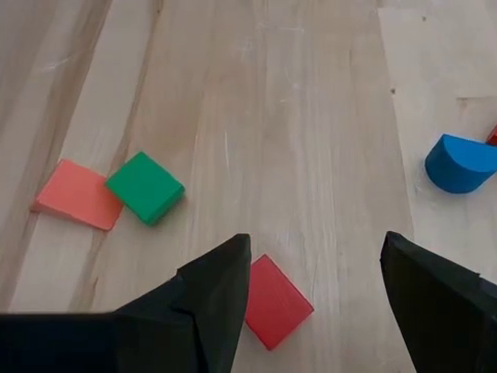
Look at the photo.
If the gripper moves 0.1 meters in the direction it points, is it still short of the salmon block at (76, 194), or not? No.
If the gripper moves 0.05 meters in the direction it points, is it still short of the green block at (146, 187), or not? Yes.
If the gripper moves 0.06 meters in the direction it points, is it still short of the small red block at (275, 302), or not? No.
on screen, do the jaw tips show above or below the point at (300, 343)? Above.
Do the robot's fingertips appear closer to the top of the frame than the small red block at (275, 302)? Yes.
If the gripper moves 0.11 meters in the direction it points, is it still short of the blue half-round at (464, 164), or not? No.
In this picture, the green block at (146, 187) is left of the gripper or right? Left.
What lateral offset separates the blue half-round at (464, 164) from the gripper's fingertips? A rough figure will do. Right 9 centimeters.
